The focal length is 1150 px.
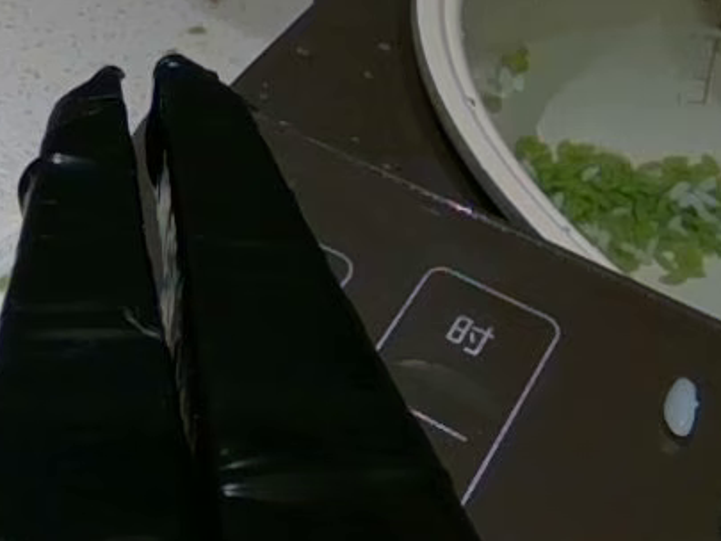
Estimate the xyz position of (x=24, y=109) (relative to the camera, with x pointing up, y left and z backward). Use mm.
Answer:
(65, 137, -456)

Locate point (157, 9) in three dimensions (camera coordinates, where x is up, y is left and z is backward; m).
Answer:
(0.120, 0.092, -0.520)

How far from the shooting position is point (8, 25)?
19.29 inches

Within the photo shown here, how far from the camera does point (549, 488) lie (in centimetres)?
14.8

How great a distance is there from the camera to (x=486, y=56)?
331 millimetres

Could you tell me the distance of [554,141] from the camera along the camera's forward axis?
373 millimetres

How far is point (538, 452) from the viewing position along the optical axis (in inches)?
5.96

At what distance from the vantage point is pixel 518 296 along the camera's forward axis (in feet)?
0.544

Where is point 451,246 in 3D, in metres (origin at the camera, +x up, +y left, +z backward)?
(0.004, -0.012, -0.171)

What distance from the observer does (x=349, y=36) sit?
0.266m

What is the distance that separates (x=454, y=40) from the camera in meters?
0.264

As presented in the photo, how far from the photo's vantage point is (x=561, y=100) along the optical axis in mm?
373
